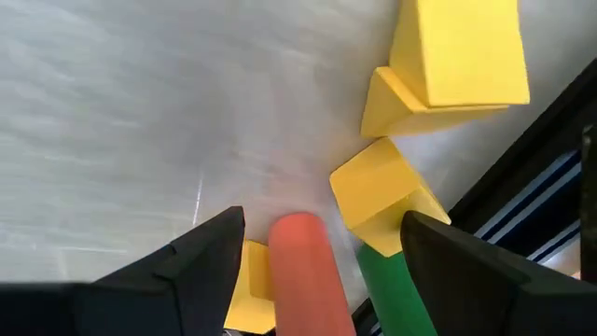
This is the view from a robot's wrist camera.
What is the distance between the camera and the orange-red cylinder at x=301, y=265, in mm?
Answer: 114 mm
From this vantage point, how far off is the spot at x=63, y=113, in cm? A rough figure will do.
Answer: 8 cm
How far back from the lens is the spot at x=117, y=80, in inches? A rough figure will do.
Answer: 3 in
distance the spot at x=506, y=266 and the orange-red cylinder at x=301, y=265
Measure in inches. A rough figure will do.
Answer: 3 in
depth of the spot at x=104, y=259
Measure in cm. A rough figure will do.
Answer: 12 cm
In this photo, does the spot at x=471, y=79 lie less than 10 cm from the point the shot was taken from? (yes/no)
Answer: yes
